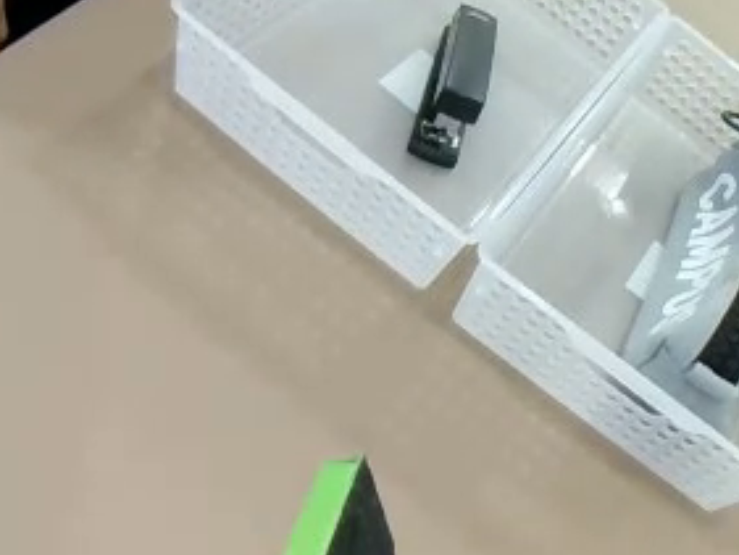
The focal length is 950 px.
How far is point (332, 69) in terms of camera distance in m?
0.606

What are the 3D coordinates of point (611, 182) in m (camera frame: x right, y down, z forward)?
(0.164, -0.064, 0.633)

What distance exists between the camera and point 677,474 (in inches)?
20.26

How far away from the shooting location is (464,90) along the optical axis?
581mm

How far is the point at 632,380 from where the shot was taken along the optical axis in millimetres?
469

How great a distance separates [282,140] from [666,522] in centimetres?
30.5

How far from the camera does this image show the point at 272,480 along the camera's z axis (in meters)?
0.467

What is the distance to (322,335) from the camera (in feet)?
1.691

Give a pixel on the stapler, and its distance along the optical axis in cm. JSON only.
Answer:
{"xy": [458, 85], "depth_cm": 58.3}

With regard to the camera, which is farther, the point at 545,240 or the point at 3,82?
the point at 545,240

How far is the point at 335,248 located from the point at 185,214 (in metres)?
0.087

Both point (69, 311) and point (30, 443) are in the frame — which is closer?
point (30, 443)

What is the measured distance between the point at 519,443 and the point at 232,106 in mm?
247

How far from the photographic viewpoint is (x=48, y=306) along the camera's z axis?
47.6 centimetres

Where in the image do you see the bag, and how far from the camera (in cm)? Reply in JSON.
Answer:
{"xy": [682, 285], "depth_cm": 55.9}

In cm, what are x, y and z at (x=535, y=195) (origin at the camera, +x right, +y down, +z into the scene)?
(9.6, -4.7, 55.0)

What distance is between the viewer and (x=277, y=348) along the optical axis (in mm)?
505

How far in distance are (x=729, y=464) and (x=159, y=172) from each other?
35.2cm

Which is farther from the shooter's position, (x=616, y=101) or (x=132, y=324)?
(x=616, y=101)
